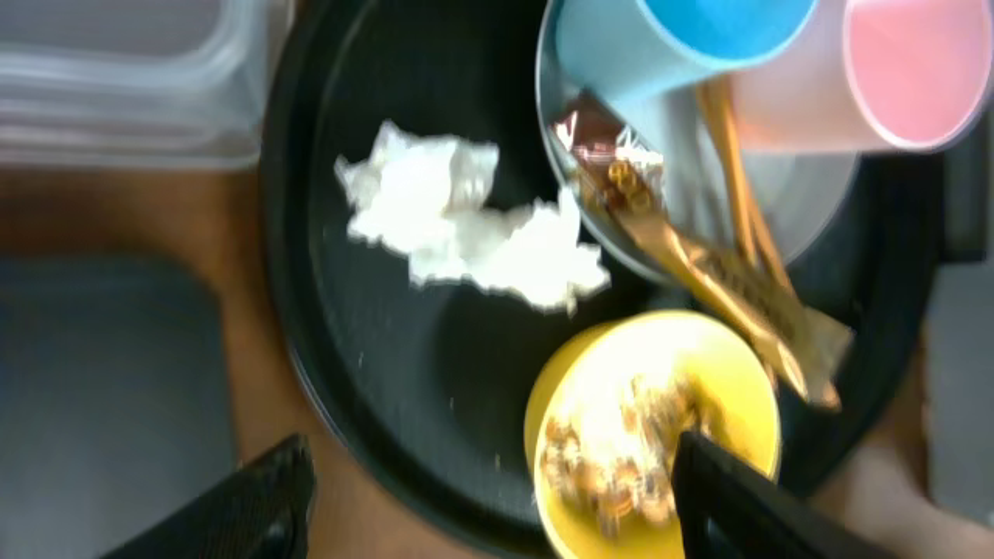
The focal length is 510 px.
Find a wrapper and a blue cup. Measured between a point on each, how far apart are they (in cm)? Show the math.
Wrapper: at (799, 340), depth: about 22.1 cm
Blue cup: at (643, 47), depth: about 17.6 cm
Offset in the image plane: about 13.6 cm
Depth offset = 22.1 - 17.6 = 4.5 cm
Total distance = sqrt(offset in the image plane^2 + depth offset^2) = sqrt(13.6^2 + 4.5^2) = 14.3 cm
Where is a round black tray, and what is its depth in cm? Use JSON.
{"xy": [420, 359], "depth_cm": 23.1}
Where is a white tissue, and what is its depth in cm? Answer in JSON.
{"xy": [420, 187], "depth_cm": 19.0}
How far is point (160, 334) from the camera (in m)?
0.20
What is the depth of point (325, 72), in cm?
20.8
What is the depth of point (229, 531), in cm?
6.6
